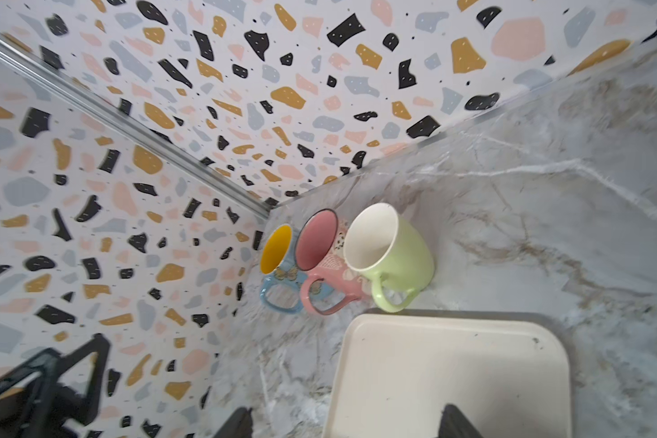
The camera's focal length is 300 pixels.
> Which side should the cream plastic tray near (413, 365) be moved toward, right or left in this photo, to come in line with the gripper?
Left
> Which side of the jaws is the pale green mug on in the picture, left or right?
Right
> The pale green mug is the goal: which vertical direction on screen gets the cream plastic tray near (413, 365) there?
Up
